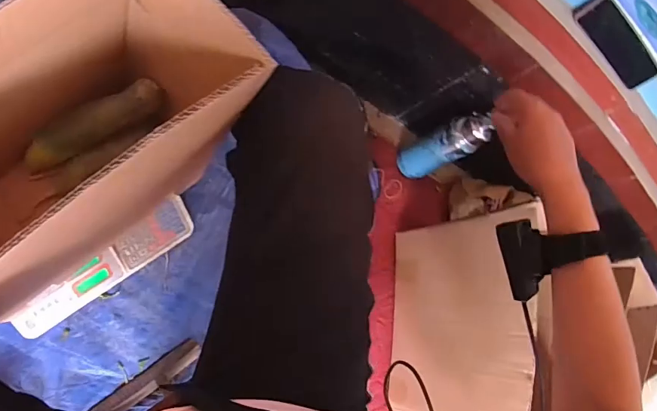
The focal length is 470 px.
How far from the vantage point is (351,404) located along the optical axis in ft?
1.45

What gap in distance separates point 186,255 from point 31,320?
275 millimetres

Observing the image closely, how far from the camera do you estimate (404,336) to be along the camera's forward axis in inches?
33.28

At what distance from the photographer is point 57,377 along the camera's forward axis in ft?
1.96

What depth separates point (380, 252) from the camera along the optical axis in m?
0.91

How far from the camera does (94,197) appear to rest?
299 mm

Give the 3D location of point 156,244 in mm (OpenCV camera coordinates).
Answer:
(-265, 58, 684)

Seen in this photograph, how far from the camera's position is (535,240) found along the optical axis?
0.39m

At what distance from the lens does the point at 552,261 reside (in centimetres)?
37.5

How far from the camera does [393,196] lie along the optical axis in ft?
3.08

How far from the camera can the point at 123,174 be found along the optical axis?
0.31 meters

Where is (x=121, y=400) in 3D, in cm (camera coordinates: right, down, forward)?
(-31.7, 30.7, 63.0)

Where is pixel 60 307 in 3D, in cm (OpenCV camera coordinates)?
(-39.9, 14.9, 60.4)
